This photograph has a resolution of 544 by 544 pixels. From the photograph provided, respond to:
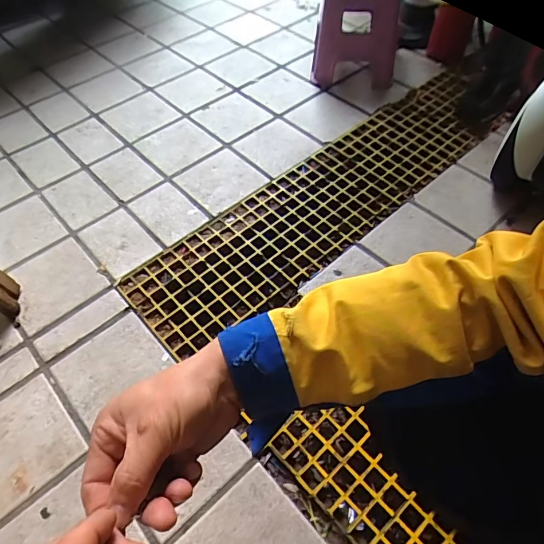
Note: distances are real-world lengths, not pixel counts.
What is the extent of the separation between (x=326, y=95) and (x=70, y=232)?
0.909 meters

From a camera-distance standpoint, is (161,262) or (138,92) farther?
(138,92)

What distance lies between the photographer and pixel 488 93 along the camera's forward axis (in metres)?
1.329

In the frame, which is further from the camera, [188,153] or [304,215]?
[188,153]

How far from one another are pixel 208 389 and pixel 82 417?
1.995 ft

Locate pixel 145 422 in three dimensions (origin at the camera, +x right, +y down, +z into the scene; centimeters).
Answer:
(-8.8, 10.5, 28.8)

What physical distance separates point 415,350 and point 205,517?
21.37 inches

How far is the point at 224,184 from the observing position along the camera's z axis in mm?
1169

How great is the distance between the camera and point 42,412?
0.798 meters

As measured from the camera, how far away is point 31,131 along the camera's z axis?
1327 millimetres

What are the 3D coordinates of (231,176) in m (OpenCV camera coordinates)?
(-0.116, -0.273, 1.188)

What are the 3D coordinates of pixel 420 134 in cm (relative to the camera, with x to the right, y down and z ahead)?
(46.2, -42.6, 128.8)

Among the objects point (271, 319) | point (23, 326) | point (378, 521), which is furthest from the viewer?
point (23, 326)

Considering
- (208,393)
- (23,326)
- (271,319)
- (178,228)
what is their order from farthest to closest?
(178,228) → (23,326) → (271,319) → (208,393)

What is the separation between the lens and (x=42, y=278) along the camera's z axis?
0.990 metres

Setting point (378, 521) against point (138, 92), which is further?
point (138, 92)

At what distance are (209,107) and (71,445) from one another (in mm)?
1091

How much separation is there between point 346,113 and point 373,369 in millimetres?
1159

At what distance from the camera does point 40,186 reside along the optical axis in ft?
3.935

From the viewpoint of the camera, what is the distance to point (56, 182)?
47.51 inches

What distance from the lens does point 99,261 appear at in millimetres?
1014

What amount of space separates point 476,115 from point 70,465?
4.664 feet

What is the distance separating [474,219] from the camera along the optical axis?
108.2 centimetres
